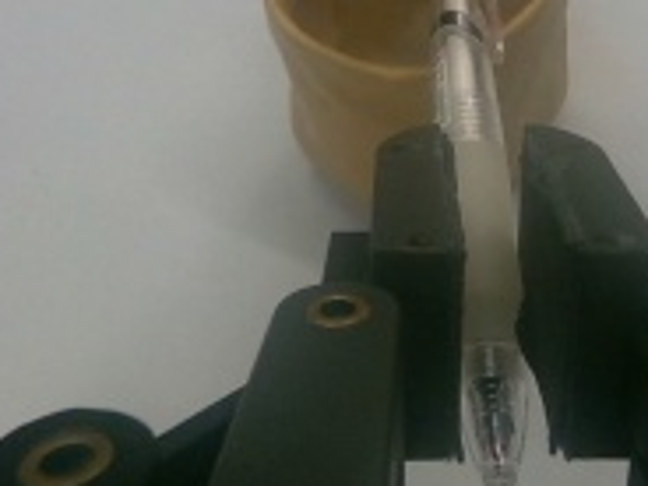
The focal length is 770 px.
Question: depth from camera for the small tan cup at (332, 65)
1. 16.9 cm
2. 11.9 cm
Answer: 1. 16.9 cm

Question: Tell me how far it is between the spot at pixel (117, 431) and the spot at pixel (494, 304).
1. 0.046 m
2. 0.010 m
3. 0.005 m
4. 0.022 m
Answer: 1. 0.046 m

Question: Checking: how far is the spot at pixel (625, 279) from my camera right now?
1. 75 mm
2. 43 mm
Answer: 1. 75 mm

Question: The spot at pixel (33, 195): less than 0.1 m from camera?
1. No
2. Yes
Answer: 1. No

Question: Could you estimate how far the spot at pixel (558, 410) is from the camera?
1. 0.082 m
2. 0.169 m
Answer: 1. 0.082 m

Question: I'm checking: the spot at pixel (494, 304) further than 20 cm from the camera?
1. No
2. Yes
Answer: 1. No

